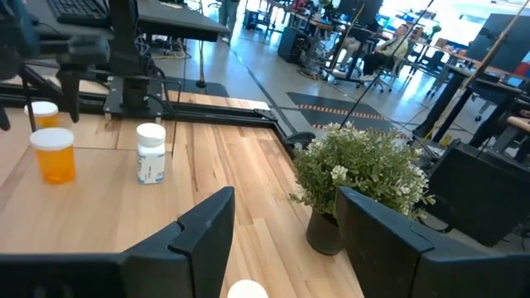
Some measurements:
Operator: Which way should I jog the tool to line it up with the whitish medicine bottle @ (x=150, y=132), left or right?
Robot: The answer is left.
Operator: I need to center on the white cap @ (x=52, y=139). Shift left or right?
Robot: I'd say left.
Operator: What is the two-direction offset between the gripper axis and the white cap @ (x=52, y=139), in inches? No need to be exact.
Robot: To center the white cap @ (x=52, y=139) on the tool axis, the gripper moves 11 inches left and 2 inches down.
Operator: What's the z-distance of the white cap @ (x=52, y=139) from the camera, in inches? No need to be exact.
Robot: That's 14 inches.
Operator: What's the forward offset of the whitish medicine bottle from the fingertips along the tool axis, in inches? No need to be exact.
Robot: About 11 inches, forward only.
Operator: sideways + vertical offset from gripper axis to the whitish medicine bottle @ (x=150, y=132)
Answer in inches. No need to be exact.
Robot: The gripper should go 7 inches left and 2 inches down.
